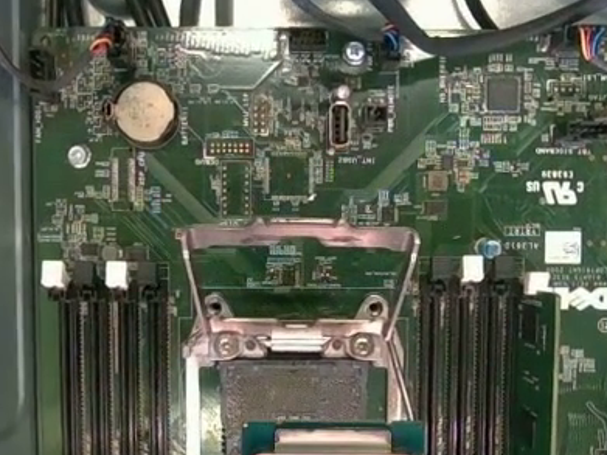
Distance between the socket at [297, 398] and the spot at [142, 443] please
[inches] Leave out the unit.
2.2
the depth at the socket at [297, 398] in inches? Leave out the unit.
8.3
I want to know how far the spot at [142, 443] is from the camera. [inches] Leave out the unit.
8.3
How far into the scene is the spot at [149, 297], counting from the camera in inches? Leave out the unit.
8.0
